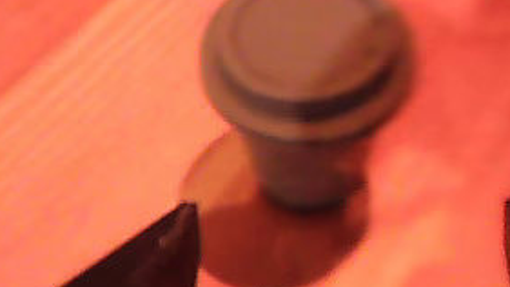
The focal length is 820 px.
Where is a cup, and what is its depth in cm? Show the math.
Pixel: (304, 53)
Endpoints: (236, 128), (406, 27)
Apparent span = √((406 − 236)² + (128 − 27)²) = 198 px
Actual span ≈ 3.2 cm
Distance = focal length × actual span ÷ apparent span = 820 × 3.2 ÷ 198 = 13.3 cm
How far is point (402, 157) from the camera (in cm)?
16.6
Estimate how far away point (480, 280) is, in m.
0.150
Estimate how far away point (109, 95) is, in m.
0.176
